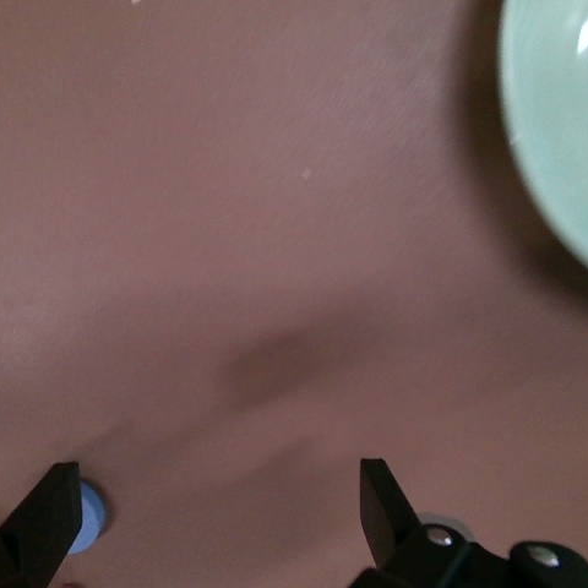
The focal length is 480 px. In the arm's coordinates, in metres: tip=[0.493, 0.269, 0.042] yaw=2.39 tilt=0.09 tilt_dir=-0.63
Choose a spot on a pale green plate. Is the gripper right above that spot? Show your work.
Pale green plate: at (569, 52)
Spot straight below the gripper: (235, 417)
Error right in the image ≈ 0.127 m
Error up in the image ≈ 0.146 m
Image right, in the arm's axes = (cos(yaw), sin(yaw)) = (cos(2.39), sin(2.39)) = (-0.731, 0.683)
Image up, in the arm's axes = (-sin(yaw), cos(yaw)) = (-0.683, -0.731)
Move = error right * image right + error up * image up = 0.127 * (-0.731, 0.683) + 0.146 * (-0.683, -0.731) = (-0.193, -0.020) m
Goal = tip + move = (0.493, 0.269) + (-0.193, -0.020) = (0.300, 0.249) m
Length of the move = sqrt((-0.193)^2 + (-0.020)^2) = 0.194 m
Lined up (within 0.02 m)? 0.194 >= 0.02, so no
